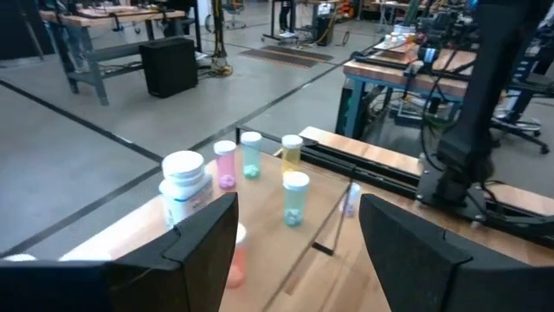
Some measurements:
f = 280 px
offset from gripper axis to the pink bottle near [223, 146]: left by 8.0 cm / down by 5.2 cm
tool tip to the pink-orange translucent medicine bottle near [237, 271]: 16.9 cm
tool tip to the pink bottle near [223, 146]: 25.9 cm
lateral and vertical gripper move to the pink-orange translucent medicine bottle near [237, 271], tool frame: left by 4.7 cm / down by 12.5 cm
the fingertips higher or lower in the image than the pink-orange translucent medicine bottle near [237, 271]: higher
